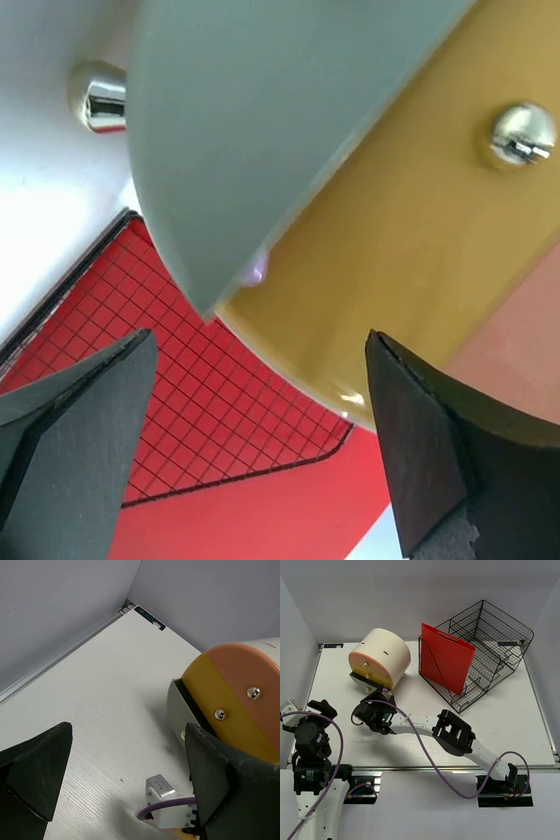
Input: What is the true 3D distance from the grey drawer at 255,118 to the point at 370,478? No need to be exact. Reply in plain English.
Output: As the crow flies, the grey drawer at 255,118 to the point at 370,478 is 13 inches.
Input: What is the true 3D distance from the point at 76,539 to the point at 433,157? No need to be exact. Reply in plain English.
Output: As the crow flies, the point at 76,539 to the point at 433,157 is 6 inches.
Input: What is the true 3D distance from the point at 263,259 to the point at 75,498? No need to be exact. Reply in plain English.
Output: As the crow flies, the point at 263,259 to the point at 75,498 is 3 inches.
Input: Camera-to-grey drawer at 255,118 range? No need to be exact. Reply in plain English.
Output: Looking through the camera, the grey drawer at 255,118 is about 5 inches away.
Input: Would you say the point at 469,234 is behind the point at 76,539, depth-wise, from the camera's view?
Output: Yes.
